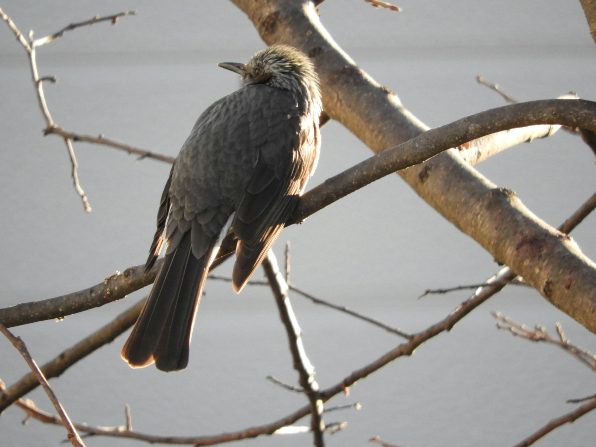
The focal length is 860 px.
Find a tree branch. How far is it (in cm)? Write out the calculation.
Position in the image: (109, 143)
Edges: (46, 129), (173, 160)
Apparent span = √((173 − 46)² + (160 − 129)²) = 131 px
Real span ≈ 9.7 cm
Distance = focal length × real span / apparent span = 860 × 9.7 / 131 = 63.7 cm
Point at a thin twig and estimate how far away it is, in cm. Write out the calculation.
Position in the image: (323, 303)
Edges: (209, 275), (411, 335)
Apparent span = √((411 − 209)² + (335 − 275)²) = 211 px
Real span ≈ 15.1 cm
Distance = focal length × real span / apparent span = 860 × 15.1 / 211 = 61.5 cm
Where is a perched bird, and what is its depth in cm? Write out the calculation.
Position in the image: (229, 195)
Edges: (136, 367), (300, 52)
Apparent span = √((300 − 136)² + (367 − 52)²) = 355 px
Real span ≈ 25.0 cm
Distance = focal length × real span / apparent span = 860 × 25.0 / 355 = 60.6 cm
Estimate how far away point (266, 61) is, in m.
0.714
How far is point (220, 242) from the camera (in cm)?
58.6
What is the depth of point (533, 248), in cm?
47.5
